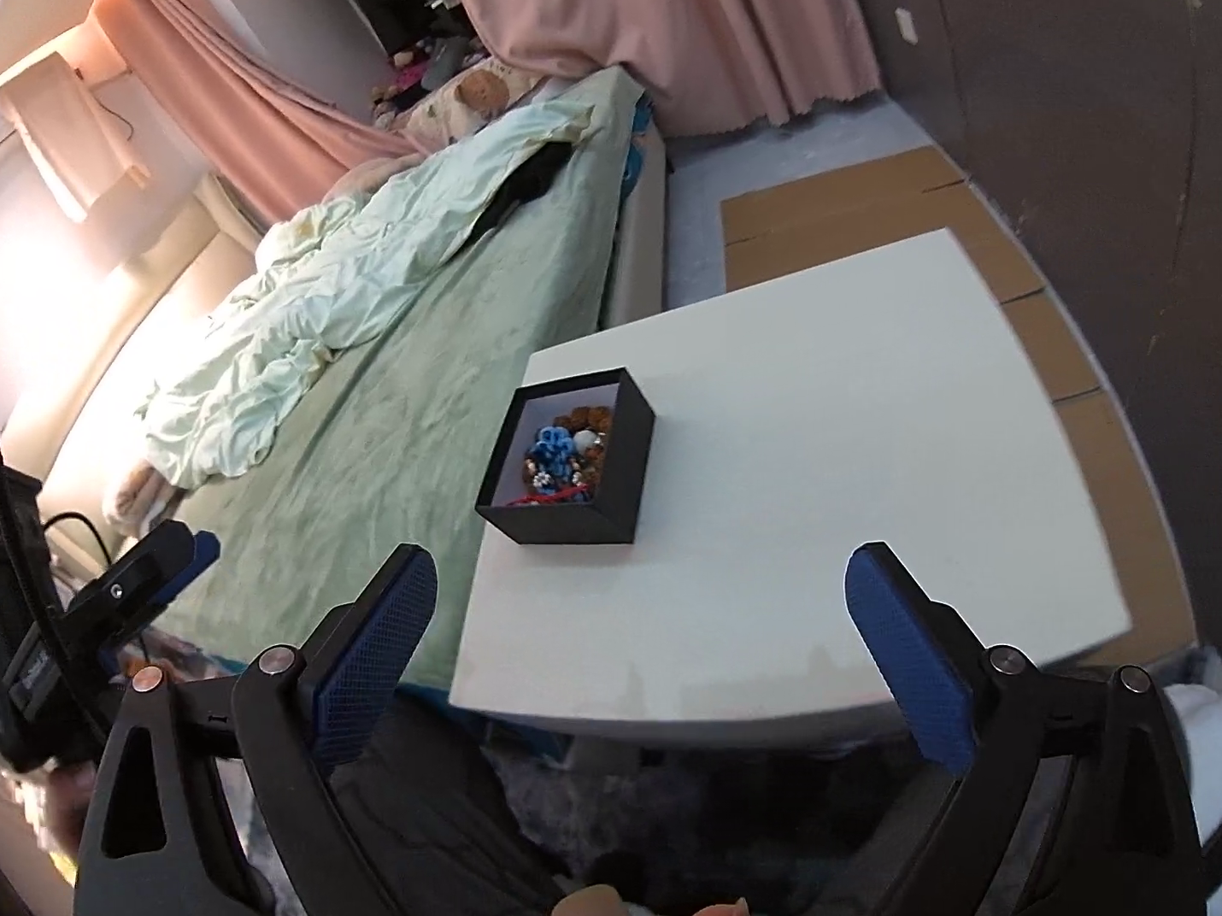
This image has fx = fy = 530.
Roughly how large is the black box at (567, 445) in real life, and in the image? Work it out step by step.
Physical size ~ 13.4 cm
Opposite edges: (551, 543), (580, 375)
Apparent size = sqrt((580 - 551)**2 + (543 - 375)**2) = 170 px
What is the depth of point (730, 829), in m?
0.517
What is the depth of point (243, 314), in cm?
113.9
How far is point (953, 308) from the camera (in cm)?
35.4
